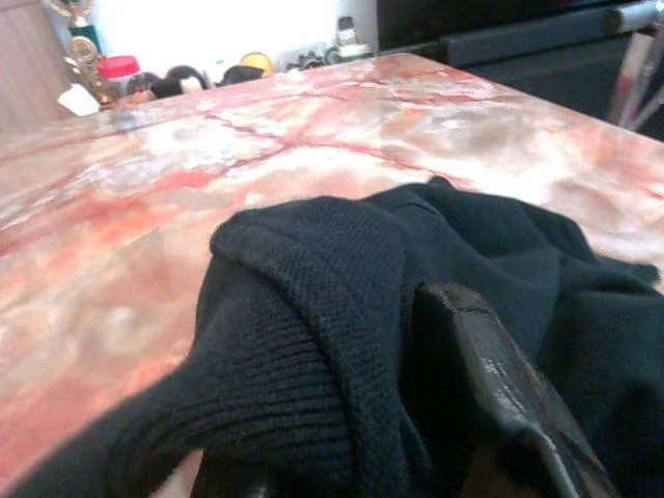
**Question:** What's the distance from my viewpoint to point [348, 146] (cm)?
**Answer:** 41.0 cm

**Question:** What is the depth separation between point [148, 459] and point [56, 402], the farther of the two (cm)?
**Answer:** 14.8 cm

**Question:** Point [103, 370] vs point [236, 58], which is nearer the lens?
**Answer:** point [103, 370]

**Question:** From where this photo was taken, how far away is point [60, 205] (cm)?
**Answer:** 39.0 cm

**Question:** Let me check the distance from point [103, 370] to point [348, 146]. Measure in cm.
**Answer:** 28.4 cm

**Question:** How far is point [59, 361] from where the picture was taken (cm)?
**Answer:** 23.0 cm

